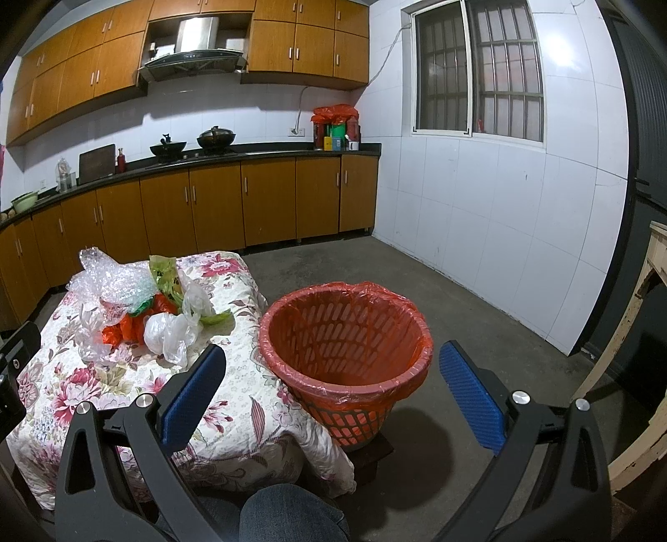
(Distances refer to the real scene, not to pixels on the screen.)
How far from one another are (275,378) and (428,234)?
5.562 feet

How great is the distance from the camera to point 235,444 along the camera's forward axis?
220 millimetres

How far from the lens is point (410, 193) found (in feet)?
6.04

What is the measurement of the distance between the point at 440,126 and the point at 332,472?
2.12 metres

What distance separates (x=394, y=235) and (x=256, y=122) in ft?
5.30

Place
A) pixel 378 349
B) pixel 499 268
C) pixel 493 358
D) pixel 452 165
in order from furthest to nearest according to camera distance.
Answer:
pixel 452 165 → pixel 499 268 → pixel 493 358 → pixel 378 349

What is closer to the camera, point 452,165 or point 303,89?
point 452,165

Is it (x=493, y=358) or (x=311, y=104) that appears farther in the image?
(x=311, y=104)

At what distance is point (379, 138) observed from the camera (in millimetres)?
2010

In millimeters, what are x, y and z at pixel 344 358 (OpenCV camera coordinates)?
(28, 203, 573)

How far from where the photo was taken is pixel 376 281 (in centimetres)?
161.7

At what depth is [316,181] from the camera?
1.93 metres

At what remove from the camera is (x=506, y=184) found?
1.12 metres

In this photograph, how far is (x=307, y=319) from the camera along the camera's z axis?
1.678 feet

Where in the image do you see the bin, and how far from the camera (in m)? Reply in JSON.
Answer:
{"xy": [346, 333], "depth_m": 0.556}

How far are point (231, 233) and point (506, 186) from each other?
184.3 centimetres

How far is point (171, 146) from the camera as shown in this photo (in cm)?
146.9

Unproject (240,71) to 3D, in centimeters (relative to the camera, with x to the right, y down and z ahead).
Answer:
(-80.9, -175.0, 164.3)
